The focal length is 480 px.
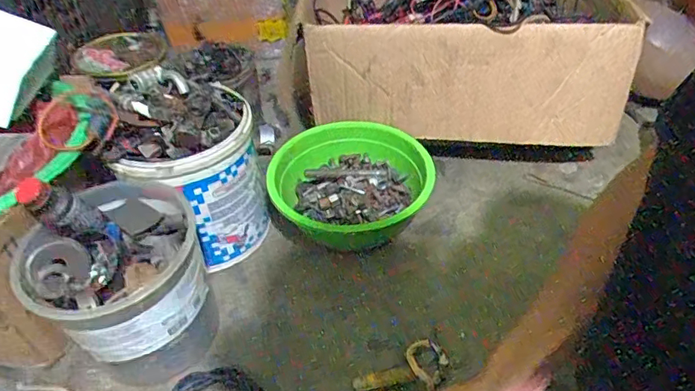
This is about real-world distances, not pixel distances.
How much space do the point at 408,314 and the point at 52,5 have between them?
71.3cm

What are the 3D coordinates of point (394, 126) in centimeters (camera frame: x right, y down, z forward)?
(7.0, -10.4, 72.6)

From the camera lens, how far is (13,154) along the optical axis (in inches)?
19.11

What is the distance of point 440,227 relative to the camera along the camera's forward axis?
689mm

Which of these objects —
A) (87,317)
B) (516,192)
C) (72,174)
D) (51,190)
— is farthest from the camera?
(516,192)

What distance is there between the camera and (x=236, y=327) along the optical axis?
59.6cm

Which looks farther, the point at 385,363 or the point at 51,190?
the point at 385,363

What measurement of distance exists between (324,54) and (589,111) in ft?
1.26

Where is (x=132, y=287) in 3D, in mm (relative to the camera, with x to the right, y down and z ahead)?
(-195, 84, 439)

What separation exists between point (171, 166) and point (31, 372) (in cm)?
28.2

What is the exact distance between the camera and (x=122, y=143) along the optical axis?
0.53m

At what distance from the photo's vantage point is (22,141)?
0.49m

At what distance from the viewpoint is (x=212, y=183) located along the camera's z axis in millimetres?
561

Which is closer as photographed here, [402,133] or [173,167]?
[173,167]

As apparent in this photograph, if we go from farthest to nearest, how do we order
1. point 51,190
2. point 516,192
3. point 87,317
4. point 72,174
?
point 516,192 → point 72,174 → point 51,190 → point 87,317

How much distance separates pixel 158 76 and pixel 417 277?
15.96 inches

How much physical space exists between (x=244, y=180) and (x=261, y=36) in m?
0.52

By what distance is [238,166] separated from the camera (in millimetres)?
579

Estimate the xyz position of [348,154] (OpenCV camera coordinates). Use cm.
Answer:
(0.2, -6.4, 75.0)

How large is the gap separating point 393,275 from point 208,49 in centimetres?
47.9

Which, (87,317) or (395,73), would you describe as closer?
(87,317)

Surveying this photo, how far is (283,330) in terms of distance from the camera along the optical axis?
59.7cm

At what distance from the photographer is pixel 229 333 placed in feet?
1.94
